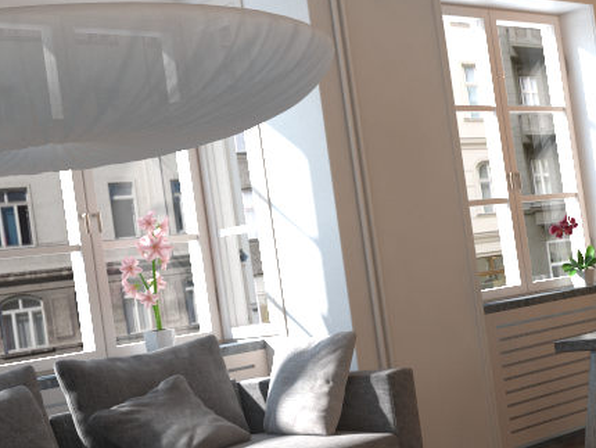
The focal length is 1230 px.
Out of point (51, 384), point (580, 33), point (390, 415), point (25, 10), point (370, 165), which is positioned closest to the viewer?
point (25, 10)

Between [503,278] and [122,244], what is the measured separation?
4635 cm

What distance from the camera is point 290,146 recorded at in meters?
5.88

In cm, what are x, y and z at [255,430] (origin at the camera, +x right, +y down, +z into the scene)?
(-19, 94, 560)

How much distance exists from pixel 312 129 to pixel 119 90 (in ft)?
10.4

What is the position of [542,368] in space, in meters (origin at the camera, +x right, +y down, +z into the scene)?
(1.33, 0.78, 6.55)

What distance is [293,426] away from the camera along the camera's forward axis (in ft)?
16.6

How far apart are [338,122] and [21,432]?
81.6 inches

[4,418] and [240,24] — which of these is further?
[4,418]

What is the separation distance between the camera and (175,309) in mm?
54391

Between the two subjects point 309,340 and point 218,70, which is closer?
point 218,70

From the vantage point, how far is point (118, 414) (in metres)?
4.92

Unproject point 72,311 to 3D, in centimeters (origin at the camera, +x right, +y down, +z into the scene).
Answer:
(-957, 376, 5362)

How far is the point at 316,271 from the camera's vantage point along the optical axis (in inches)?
229

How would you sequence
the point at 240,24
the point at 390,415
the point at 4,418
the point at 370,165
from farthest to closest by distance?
the point at 370,165
the point at 390,415
the point at 4,418
the point at 240,24

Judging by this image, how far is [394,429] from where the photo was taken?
195 inches

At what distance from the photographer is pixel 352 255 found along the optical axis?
5711 mm

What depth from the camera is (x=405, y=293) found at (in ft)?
19.4

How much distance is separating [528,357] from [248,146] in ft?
6.16

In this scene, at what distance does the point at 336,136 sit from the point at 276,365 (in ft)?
3.76

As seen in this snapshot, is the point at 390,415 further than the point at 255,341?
No

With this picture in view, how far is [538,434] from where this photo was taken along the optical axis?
21.2 feet

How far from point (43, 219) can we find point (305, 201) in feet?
162
